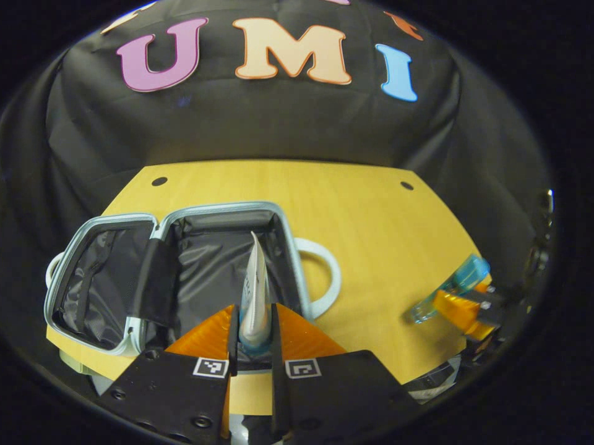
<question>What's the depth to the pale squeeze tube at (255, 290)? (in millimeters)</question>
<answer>Approximately 114 millimeters.</answer>
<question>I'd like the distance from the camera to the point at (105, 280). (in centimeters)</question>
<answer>Depth: 21.4 centimeters.</answer>
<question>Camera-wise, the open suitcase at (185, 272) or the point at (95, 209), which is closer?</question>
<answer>The open suitcase at (185, 272).</answer>
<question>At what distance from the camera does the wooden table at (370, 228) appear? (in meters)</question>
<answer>I'd say 0.447 meters.</answer>
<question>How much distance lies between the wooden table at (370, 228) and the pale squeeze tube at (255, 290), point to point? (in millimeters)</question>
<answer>approx 390 millimeters</answer>
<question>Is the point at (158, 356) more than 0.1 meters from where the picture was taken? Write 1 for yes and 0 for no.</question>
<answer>0</answer>
